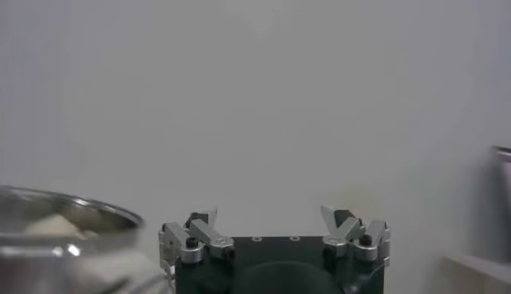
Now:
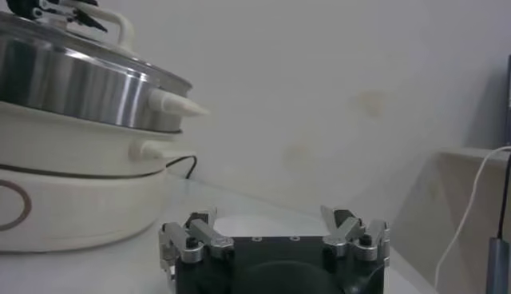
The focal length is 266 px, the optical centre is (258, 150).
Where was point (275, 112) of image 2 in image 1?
[252, 215]
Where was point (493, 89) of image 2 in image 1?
[481, 177]
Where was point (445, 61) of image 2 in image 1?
[424, 151]
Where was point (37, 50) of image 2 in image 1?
out of view
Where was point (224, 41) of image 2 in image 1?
[197, 145]
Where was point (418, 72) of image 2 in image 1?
[398, 164]
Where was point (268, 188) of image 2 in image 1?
out of view
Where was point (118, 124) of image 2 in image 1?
out of view
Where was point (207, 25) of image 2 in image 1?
[179, 130]
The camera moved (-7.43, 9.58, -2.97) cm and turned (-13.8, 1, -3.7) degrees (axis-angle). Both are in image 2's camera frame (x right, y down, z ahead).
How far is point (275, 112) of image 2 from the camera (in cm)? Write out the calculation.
Same point in image 1: (252, 215)
Lens distortion: small
Corrected for the turn = (252, 215) rotated by (13.8, -1, 3.7) degrees = (246, 149)
Shift in y = 149 − 112 = 37 px
Pixels from centre = 149 − 150 = -1 px
Depth = (focal length × move down − pixels from centre × move ahead) ÷ shift = (266 × 9.58 − (-1) × (-2.97)) ÷ 37 = (2548.28 − 2.97) ÷ 37 = 2545.31 ÷ 37 = 68.8 cm
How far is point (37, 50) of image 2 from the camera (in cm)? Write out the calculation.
Same point in image 1: out of view, so can't triangulate
Depth by eye ≈ 23.0 cm
